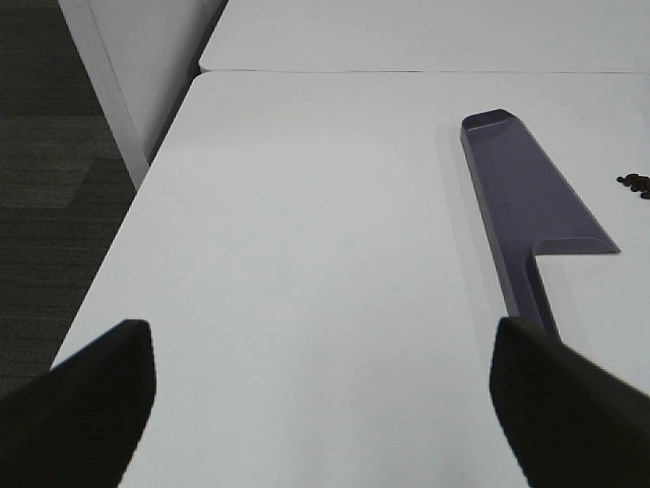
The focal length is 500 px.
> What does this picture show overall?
A view from above a white table with a dark grey dustpan-like tray and a small dark object on the right, two black gripper fingers at the bottom, and a dark floor on the left.
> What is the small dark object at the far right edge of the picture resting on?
It is resting on a white tabletop.
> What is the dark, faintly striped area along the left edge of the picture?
It is a dark grey floor.
> Is the dustpan at column 528, row 203 left or right of the robot hand?
Right.
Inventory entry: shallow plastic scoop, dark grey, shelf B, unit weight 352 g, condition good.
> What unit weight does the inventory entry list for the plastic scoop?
352 g
